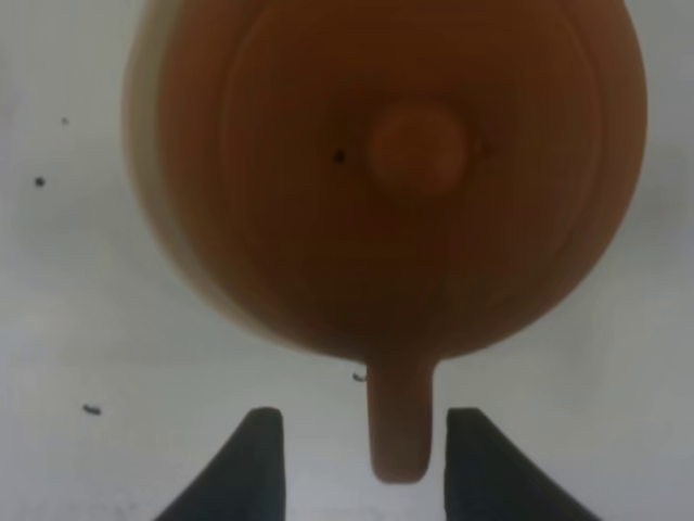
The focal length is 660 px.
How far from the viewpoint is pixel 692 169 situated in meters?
0.16

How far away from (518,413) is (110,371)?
10.5cm

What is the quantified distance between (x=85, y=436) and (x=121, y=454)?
0.01 metres

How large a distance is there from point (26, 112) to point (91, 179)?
0.02m

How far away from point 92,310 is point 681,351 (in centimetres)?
15.2

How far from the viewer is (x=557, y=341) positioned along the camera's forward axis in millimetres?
172

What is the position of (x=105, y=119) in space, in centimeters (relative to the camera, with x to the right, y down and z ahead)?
(-5.3, -3.0, 14.8)

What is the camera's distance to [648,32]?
152 mm

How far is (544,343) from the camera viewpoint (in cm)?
17.1

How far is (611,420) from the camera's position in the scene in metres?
0.18

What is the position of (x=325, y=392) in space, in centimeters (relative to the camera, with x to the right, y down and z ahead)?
(-0.5, 3.4, 16.8)

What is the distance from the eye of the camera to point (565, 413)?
178 millimetres

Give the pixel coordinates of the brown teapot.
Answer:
(401, 185)

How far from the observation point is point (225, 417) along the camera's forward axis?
16.8cm

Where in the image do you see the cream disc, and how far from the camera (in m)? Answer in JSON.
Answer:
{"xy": [139, 130], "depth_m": 0.145}

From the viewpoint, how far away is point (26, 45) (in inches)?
5.63
